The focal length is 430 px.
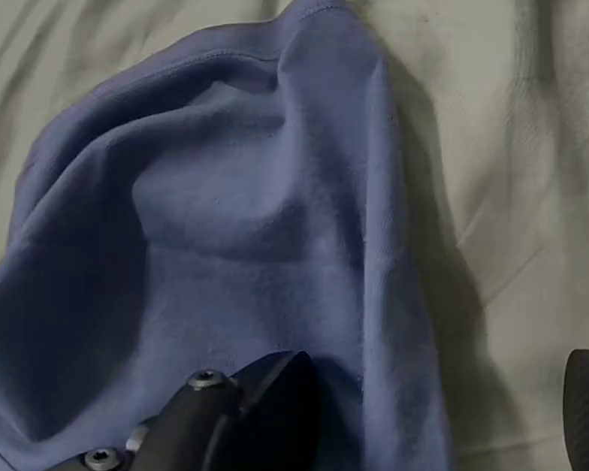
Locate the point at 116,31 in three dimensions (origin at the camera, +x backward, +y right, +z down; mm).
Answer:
(-169, -85, -83)

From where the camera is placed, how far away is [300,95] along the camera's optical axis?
0.132 metres

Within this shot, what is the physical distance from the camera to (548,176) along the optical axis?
105mm

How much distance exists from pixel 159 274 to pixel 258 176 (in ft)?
0.160

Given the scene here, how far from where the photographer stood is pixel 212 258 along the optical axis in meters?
0.133

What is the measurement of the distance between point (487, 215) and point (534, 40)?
2.66 inches

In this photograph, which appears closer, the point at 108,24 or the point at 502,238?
the point at 502,238

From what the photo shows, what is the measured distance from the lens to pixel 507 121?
112 millimetres

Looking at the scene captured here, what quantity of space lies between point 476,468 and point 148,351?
0.340 feet

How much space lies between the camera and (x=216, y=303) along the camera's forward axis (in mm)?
134

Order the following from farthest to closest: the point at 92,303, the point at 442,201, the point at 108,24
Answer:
the point at 108,24 → the point at 92,303 → the point at 442,201

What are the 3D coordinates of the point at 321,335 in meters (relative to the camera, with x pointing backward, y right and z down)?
(-0.121, 0.007, 0.028)

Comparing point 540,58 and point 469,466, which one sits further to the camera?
point 540,58

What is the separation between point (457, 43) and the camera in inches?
4.89

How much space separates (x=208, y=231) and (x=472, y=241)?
0.077 m

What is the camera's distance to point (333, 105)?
130mm

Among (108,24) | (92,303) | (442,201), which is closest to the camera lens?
(442,201)

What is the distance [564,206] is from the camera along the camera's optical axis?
101 millimetres

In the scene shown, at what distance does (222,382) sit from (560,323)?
8.4cm

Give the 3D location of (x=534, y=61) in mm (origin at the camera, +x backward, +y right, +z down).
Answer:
(-115, 76, -57)

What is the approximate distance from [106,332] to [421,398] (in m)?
0.107

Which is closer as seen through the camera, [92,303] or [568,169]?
[568,169]

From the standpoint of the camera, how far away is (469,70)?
0.120 m
